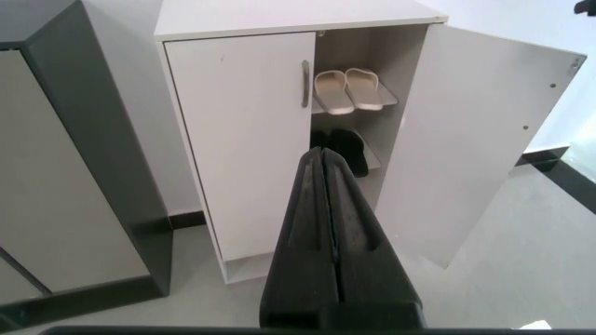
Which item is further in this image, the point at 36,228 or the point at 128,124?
the point at 128,124

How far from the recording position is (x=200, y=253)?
1.175 metres

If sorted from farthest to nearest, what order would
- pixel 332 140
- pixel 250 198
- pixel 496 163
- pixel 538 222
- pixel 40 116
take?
pixel 538 222 → pixel 332 140 → pixel 250 198 → pixel 496 163 → pixel 40 116

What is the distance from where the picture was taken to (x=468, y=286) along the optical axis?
1104mm

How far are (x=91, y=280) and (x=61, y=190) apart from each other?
1.244 feet

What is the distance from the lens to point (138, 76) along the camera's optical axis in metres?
0.847

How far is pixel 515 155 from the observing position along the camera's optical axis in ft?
2.110

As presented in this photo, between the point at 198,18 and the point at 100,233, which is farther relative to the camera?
the point at 100,233

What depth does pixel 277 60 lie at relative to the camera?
0.584 metres

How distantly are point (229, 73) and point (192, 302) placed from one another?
0.825 m

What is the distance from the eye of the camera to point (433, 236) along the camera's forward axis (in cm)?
91.7

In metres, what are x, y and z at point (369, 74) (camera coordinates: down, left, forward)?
(-0.266, -0.206, 0.835)

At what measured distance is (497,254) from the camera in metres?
1.194

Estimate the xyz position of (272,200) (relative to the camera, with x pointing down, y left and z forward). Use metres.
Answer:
(0.078, 0.060, 0.851)

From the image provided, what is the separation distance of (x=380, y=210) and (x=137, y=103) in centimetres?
82.4

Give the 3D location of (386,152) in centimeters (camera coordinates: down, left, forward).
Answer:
(-6.1, -28.0, 92.3)

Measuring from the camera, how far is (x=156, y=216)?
1054 mm

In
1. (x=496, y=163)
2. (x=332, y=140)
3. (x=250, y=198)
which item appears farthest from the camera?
(x=332, y=140)

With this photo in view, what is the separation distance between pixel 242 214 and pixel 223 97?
364 millimetres

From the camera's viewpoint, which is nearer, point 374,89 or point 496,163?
point 496,163

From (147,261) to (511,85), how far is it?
3.294 feet

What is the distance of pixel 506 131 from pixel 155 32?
2.296ft

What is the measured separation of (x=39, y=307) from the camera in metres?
0.968
